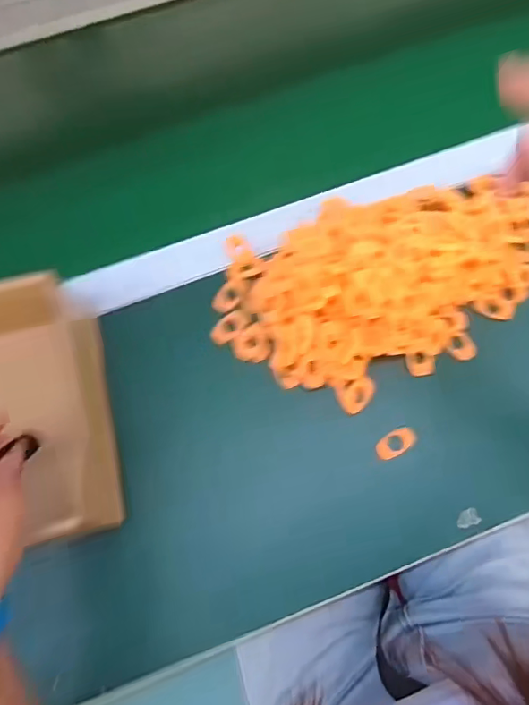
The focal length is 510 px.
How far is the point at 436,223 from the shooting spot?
1.385ft

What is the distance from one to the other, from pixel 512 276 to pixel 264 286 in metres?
0.221

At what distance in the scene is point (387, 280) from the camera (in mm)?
399

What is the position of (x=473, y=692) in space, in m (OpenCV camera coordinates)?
(0.112, 0.179, 0.247)

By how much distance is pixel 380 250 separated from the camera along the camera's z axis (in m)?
0.408

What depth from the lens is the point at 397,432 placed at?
1.344 feet

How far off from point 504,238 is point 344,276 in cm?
14.8

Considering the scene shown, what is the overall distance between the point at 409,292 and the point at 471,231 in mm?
83

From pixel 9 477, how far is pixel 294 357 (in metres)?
0.217

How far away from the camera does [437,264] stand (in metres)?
0.409

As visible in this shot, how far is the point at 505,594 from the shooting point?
0.475 m

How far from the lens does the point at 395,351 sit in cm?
41.5

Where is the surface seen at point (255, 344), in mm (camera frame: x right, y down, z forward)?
(0, -7, 452)

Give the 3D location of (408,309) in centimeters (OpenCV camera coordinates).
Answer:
(12.4, -3.6, 40.7)

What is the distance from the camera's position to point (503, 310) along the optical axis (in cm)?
42.4

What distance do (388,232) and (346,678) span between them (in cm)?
41.8

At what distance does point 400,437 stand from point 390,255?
15.1 cm

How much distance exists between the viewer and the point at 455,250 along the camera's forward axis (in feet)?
1.359
